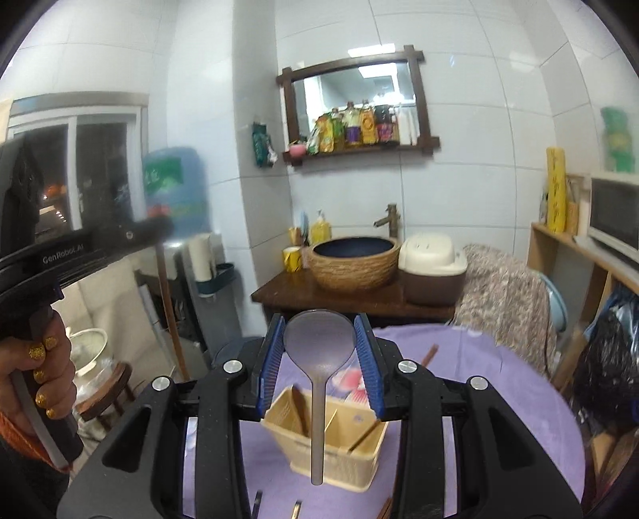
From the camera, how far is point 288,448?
247 mm

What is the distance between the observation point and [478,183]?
930 millimetres

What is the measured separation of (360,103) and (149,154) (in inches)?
37.77

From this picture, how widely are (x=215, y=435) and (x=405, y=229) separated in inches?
46.62

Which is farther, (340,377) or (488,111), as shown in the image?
(488,111)

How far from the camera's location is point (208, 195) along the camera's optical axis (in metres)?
0.990

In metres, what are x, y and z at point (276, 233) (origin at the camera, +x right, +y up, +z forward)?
(-0.212, 0.118, 1.173)

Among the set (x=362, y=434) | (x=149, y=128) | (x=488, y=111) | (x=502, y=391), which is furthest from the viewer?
(x=149, y=128)

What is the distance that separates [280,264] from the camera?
121.5 cm

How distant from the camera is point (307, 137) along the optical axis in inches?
46.27

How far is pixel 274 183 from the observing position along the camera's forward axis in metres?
1.144

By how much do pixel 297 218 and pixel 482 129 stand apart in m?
1.061

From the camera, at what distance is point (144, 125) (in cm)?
86.3

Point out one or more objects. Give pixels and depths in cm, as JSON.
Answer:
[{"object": "purple-clothed worktop", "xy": [509, 393], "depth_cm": 32.2}, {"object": "loose chopstick", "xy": [429, 355], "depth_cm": 49.1}, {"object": "beige utensil caddy", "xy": [332, 447], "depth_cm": 20.1}, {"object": "grey translucent spoon", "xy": [320, 347], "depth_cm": 11.4}, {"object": "basin", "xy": [354, 264], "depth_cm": 82.1}]

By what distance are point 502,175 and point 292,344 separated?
1.222 m

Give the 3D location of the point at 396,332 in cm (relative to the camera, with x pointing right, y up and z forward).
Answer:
(19.3, -18.8, 58.1)

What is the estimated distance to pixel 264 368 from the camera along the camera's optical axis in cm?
8.0

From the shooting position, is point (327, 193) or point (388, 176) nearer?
point (388, 176)
